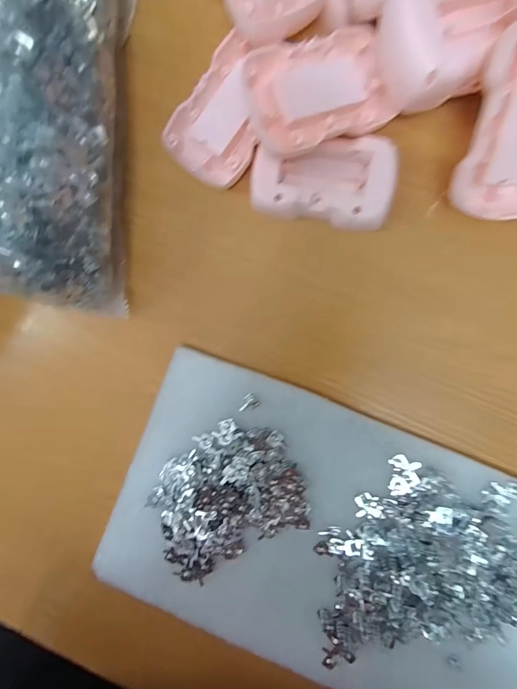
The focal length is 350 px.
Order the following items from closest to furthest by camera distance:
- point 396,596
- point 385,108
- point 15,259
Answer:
point 15,259 → point 385,108 → point 396,596

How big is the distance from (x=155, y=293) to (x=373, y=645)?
0.28 metres

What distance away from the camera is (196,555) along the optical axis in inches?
9.51

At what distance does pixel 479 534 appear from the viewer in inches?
8.58

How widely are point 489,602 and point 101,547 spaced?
263 millimetres

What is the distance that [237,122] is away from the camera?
214 mm

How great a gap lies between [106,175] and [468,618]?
1.177 feet

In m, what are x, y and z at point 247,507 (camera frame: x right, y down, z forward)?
(-0.007, 0.109, 0.234)

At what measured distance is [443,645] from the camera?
230mm

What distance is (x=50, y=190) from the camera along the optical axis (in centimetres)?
18.2

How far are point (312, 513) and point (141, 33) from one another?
0.34m

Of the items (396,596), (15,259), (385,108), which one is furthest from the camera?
(396,596)

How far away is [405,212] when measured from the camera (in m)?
0.22

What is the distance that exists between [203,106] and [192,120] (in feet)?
0.04

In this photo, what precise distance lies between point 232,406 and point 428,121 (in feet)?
0.71

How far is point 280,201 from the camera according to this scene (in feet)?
0.70

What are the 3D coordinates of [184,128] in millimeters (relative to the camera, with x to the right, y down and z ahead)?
(-47, -136, 219)

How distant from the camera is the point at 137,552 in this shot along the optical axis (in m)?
0.25

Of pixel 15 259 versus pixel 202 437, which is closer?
pixel 15 259

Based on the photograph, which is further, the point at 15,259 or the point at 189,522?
the point at 189,522

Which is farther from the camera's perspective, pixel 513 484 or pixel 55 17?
pixel 513 484

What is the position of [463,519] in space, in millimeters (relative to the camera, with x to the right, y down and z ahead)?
(130, 111, 220)

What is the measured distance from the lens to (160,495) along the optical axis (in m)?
0.24
